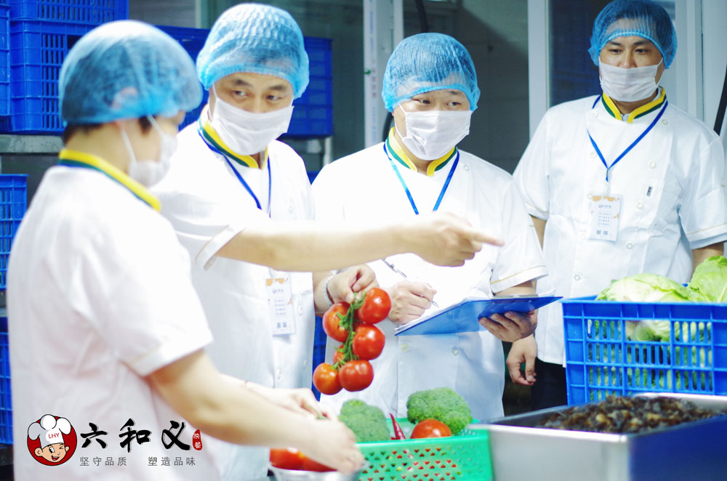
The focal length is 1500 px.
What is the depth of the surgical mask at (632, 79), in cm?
363.0
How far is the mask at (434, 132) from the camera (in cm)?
316.0
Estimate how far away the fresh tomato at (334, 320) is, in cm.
272.0
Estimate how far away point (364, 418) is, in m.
2.512
